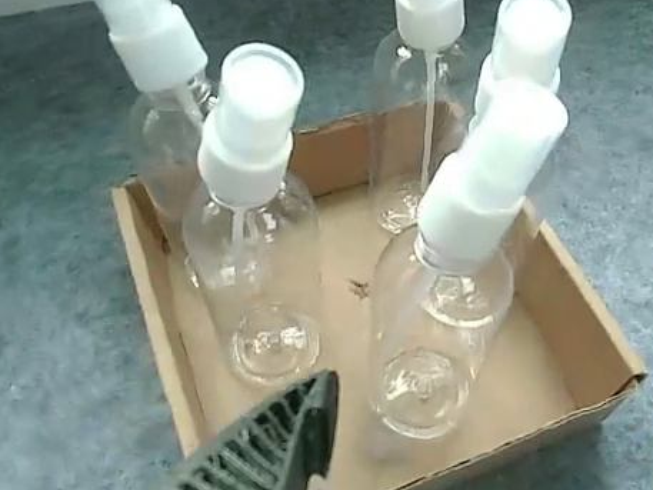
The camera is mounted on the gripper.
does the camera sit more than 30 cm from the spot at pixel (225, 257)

nope

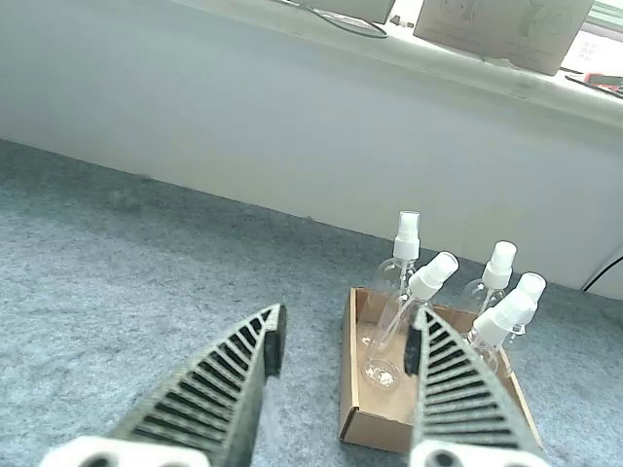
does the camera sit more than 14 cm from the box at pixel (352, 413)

yep

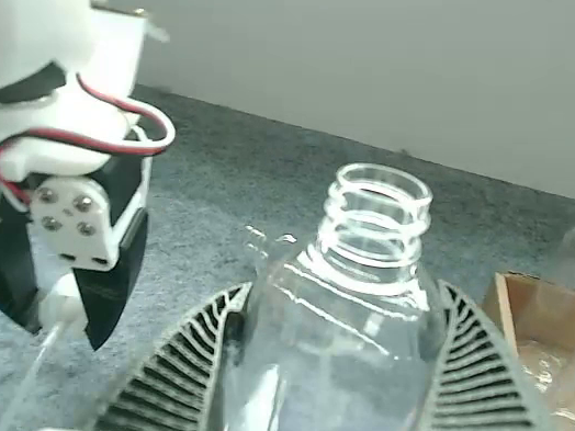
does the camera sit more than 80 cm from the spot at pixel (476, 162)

nope

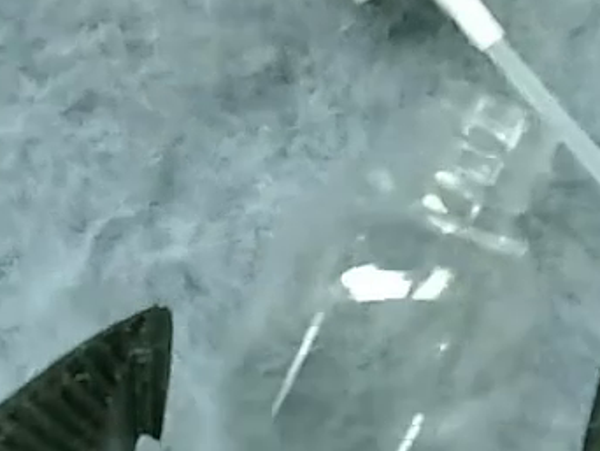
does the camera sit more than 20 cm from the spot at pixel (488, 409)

nope

